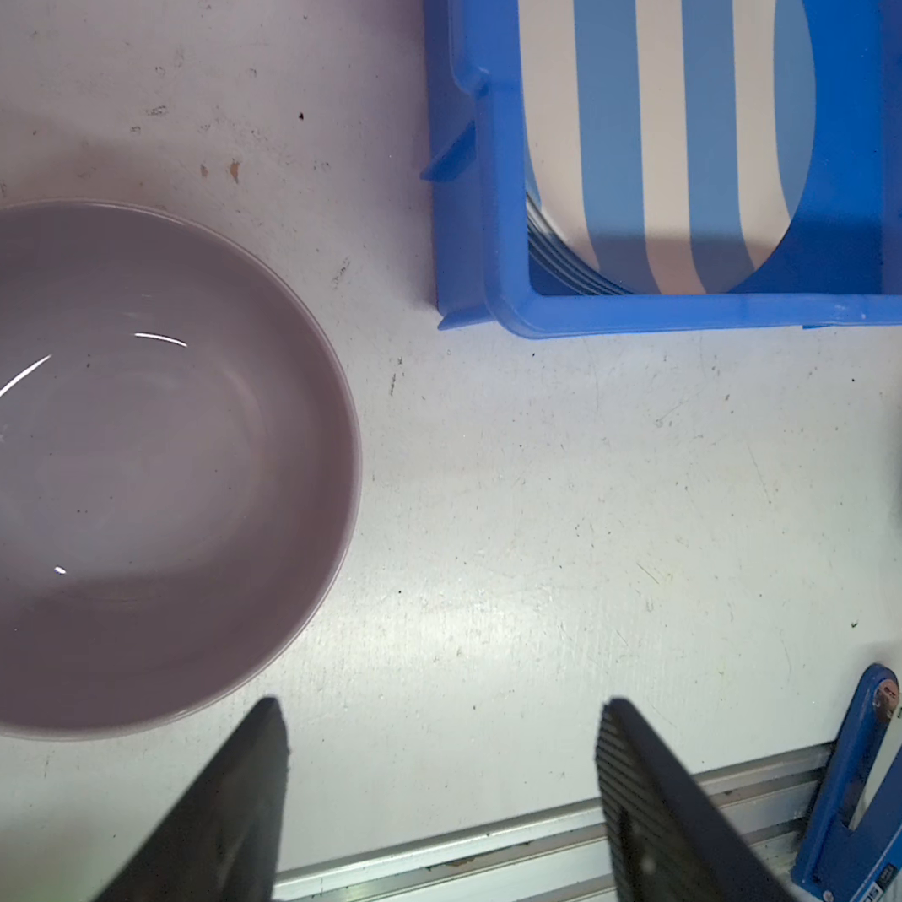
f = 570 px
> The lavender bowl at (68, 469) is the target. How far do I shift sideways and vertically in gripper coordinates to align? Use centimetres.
14.7 cm to the left; 3.3 cm down
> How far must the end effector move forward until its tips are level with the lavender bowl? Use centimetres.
13.3 cm
